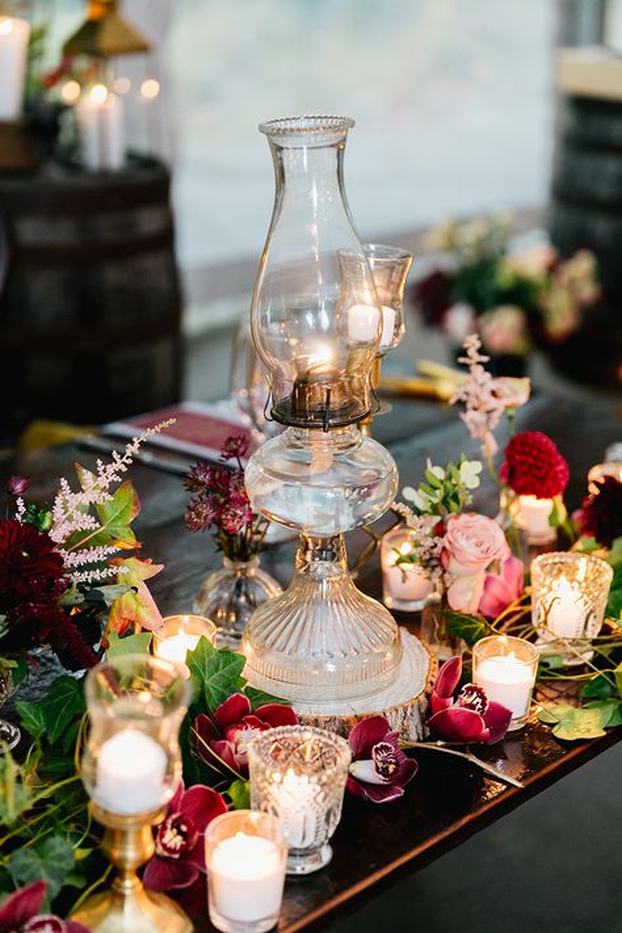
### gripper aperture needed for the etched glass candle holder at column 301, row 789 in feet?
0.2

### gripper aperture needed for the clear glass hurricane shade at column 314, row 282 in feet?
0.3

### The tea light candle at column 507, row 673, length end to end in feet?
0.2

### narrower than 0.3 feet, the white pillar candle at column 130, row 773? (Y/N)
Y

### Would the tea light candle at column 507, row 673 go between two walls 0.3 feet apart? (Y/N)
Y

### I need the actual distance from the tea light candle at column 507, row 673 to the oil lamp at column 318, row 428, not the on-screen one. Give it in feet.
0.8

